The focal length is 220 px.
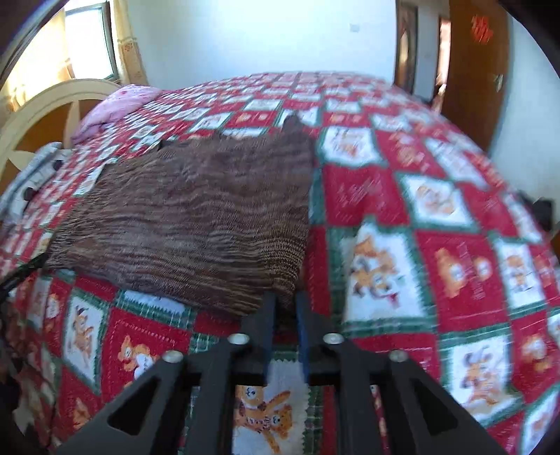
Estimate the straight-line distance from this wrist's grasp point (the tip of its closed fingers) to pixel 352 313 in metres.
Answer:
0.046

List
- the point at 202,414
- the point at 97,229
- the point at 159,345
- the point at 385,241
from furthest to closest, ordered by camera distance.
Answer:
1. the point at 97,229
2. the point at 385,241
3. the point at 159,345
4. the point at 202,414

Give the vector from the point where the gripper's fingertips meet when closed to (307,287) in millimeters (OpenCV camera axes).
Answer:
(16, -4, 20)

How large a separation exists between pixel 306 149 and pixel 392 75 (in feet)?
7.634

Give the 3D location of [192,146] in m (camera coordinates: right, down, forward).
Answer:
(-0.142, -0.149, 0.297)

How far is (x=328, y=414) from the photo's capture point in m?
0.096

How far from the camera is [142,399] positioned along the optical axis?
44mm

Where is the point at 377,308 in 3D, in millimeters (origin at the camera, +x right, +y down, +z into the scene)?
(64, 46, 131)

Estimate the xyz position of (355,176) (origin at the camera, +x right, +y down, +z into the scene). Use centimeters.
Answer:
(8.3, -7.2, 22.6)

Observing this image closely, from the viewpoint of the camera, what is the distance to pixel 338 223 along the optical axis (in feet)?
0.603

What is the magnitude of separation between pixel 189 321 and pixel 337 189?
18.2 centimetres

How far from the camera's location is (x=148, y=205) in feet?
0.692

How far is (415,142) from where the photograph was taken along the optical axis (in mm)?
291

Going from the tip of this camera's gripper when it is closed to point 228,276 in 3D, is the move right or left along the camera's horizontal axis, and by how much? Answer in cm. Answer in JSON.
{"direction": "left", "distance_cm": 4.0}

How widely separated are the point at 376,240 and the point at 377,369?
12.0cm

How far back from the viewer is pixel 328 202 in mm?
201

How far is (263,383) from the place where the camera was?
0.216 feet

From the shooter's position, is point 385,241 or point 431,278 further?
point 385,241

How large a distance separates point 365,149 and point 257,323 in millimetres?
278

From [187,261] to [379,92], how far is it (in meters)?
0.764

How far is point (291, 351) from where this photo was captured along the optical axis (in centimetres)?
12.3

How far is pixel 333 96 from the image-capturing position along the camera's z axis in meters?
0.491

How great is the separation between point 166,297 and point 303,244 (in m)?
0.119

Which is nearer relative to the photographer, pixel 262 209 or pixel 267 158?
pixel 262 209

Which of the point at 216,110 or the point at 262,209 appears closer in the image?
the point at 262,209

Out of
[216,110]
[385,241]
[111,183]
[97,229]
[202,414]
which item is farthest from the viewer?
[216,110]

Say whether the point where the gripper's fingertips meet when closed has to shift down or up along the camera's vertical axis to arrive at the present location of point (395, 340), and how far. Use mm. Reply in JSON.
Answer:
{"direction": "down", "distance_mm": 28}
